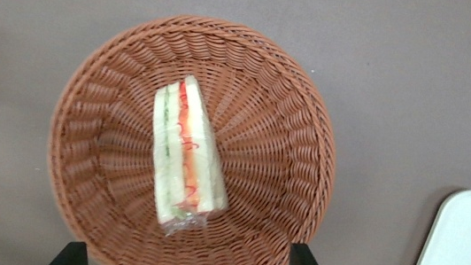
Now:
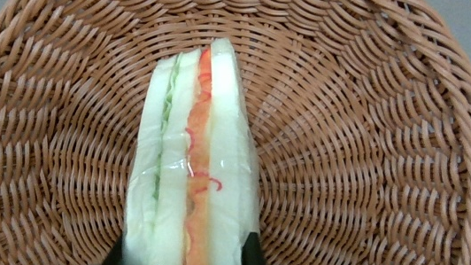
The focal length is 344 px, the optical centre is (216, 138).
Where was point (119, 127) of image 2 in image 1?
[138, 127]
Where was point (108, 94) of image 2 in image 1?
[130, 109]
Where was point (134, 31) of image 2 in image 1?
[142, 73]
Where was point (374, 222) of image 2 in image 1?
[287, 170]
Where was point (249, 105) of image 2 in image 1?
[209, 109]
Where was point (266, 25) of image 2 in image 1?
[215, 64]
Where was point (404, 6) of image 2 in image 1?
[278, 56]
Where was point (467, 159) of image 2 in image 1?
[316, 128]
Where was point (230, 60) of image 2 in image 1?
[195, 87]
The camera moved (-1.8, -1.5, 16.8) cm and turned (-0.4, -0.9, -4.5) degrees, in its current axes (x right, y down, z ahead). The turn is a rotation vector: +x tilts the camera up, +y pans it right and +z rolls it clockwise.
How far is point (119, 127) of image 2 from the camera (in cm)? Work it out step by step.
Same point in image 1: (138, 127)
Lens distortion: small
Without the rotation = (138, 127) rotated by (0.4, 0.9, 4.5) degrees = (145, 119)
Disparity in x = 145 − 119 = 26 px
Pixels from centre = 145 − 216 = -71 px
Depth = (focal length × move right − pixels from centre × move ahead) / disparity = (344 × (-1.8) − (-71) × 16.8) / 26 = (-619.2 − (-1192.8)) / 26 = 573.6 / 26 = 22.1 cm
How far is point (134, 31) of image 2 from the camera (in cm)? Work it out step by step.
Same point in image 1: (142, 73)
Lens distortion: small
Without the rotation = (142, 73) rotated by (0.4, 0.9, 4.5) degrees = (153, 65)
Disparity in y = 65 − 31 = 34 px
Pixels from centre = 65 − 138 = -73 px
Depth = (focal length × move down − pixels from centre × move ahead) / disparity = (344 × (-1.5) − (-73) × 16.8) / 34 = (-516 − (-1226.4)) / 34 = 710.4 / 34 = 20.9 cm
